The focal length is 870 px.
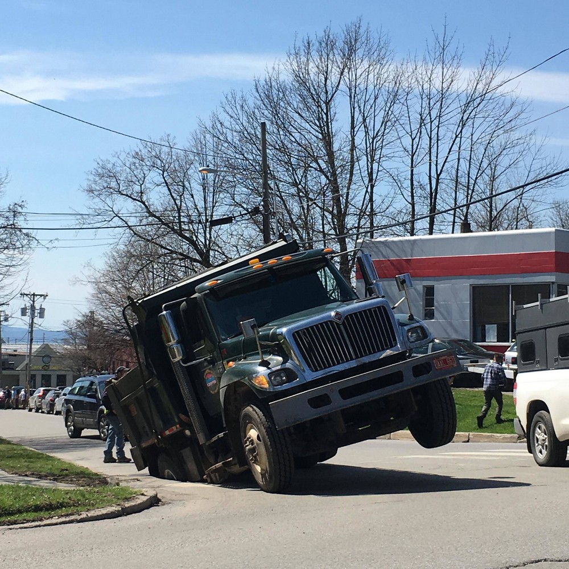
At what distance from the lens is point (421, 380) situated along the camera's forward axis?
10023 mm

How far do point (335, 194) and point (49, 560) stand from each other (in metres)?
33.2

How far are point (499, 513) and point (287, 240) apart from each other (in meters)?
5.63

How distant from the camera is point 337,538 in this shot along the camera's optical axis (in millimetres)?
7188

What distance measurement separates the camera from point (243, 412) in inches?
406

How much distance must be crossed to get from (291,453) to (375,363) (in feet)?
4.64

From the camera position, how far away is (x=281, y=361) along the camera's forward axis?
391 inches

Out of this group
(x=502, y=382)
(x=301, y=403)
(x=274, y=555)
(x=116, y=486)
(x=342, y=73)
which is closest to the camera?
(x=274, y=555)

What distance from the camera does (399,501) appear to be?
9.15 metres

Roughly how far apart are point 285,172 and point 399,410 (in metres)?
29.9

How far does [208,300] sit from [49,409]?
4102 cm

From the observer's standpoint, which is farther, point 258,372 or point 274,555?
point 258,372

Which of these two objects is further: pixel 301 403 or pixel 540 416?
pixel 540 416

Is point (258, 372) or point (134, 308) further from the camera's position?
point (134, 308)

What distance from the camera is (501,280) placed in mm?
32562

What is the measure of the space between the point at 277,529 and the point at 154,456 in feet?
20.2

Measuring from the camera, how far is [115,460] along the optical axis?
58.7ft

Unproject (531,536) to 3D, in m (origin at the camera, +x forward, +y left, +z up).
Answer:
(6.91, -1.95, -1.99)

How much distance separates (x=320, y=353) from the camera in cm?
998

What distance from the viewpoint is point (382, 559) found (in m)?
6.29

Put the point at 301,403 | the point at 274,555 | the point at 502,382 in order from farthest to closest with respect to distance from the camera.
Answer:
the point at 502,382 → the point at 301,403 → the point at 274,555

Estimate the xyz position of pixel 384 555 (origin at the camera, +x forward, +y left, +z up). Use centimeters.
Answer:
(642, -74, -199)

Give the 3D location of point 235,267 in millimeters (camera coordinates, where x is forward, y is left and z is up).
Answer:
(12016, 668, 238)
